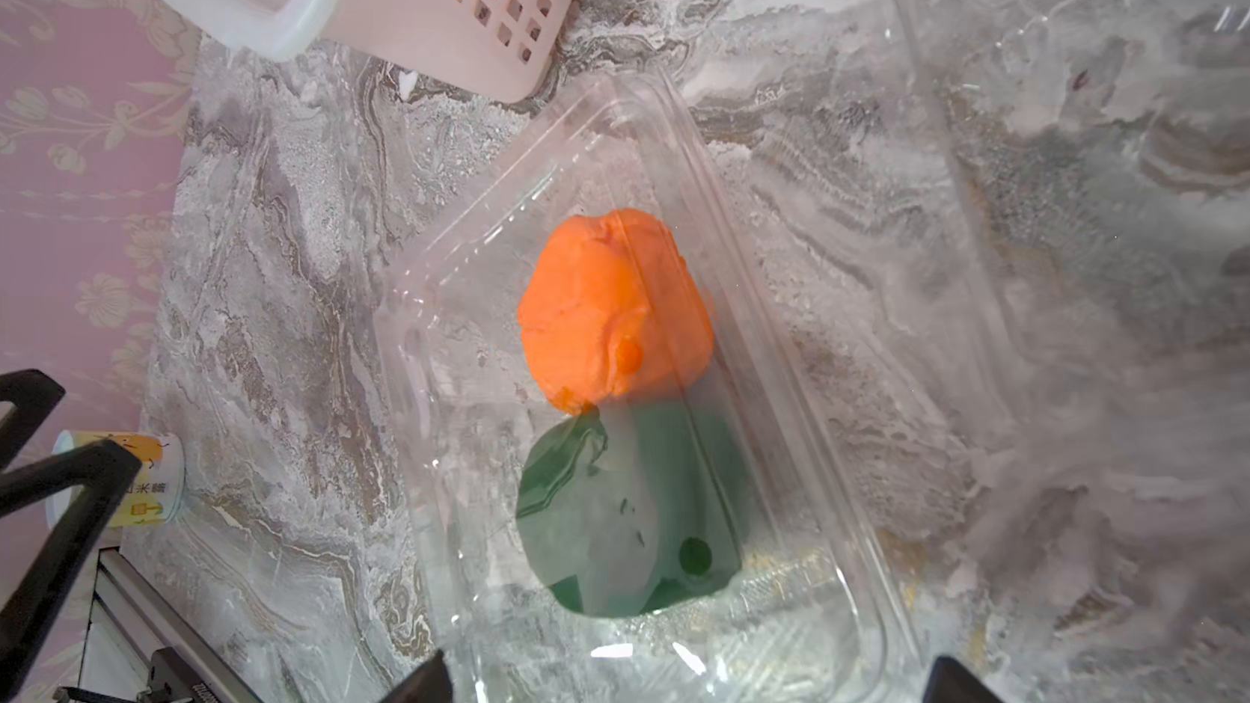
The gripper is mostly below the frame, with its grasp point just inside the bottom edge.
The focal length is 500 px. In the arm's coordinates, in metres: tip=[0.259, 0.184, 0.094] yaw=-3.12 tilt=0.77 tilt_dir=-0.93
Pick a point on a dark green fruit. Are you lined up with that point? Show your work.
Dark green fruit: pixel (630, 513)
Where the gripper would land if lowered vertically: (807, 596)
Error right in the picture ≈ -0.033 m
Error up in the picture ≈ 0.028 m
Picture right, in the arm's axes = (cos(yaw), sin(yaw)) = (cos(-3.12), sin(-3.12)) = (-1.000, -0.022)
Picture up, in the arm's axes = (-sin(yaw), cos(yaw)) = (0.022, -1.000)
Move = error right * picture right + error up * picture up = -0.033 * (-1.000, -0.022) + 0.028 * (0.022, -1.000) = (0.034, -0.027) m
Goal = tip + move = (0.259, 0.184) + (0.034, -0.027) = (0.293, 0.157) m
Distance to move = sqrt(0.034^2 + (-0.027)^2) = 0.043 m
Lined up (within 0.02 m)? 0.043 >= 0.02, so no
